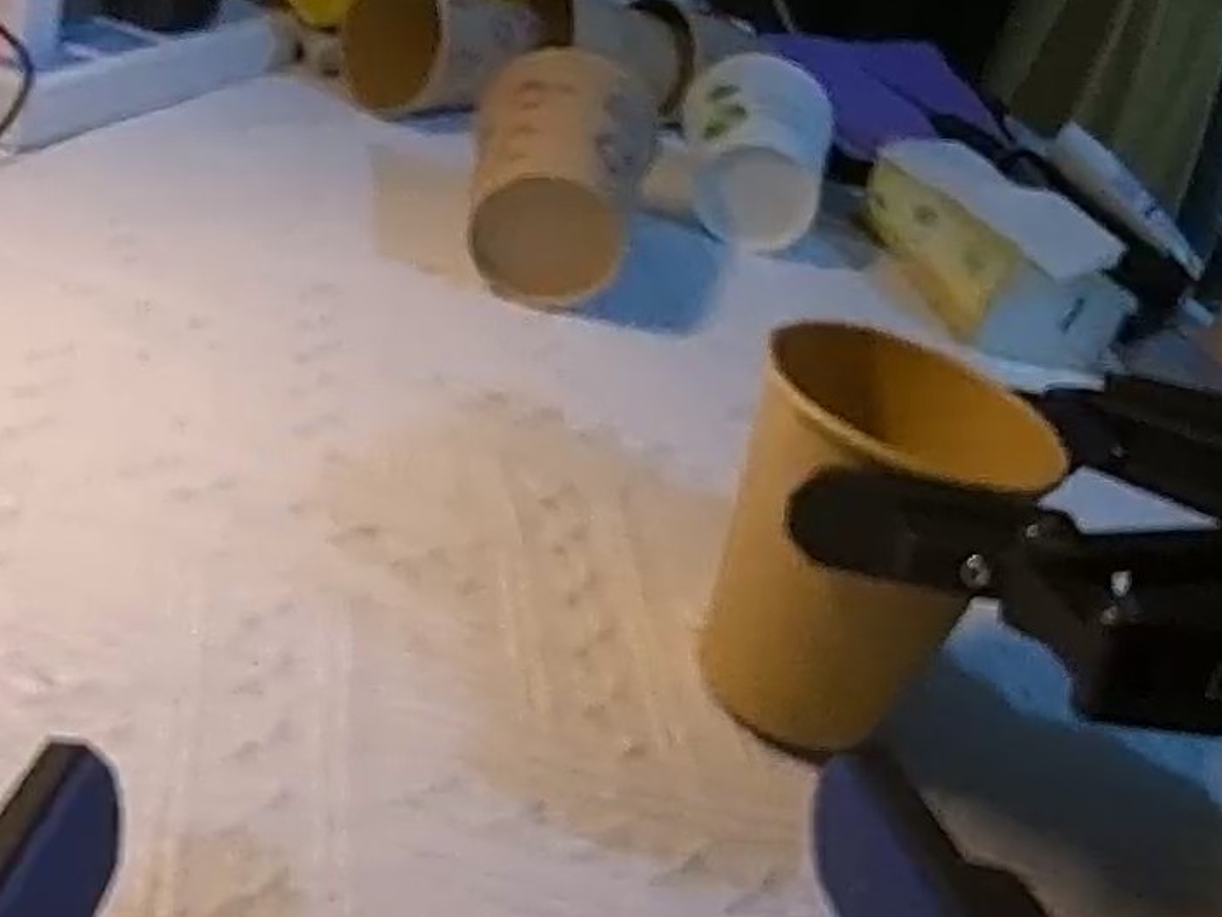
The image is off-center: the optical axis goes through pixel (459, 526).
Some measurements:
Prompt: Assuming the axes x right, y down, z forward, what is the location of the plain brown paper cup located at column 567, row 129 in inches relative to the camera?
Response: (1.4, -4.7, 13.5)

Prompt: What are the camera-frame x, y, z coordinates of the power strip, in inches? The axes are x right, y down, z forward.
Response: (-5.6, -6.6, 15.3)

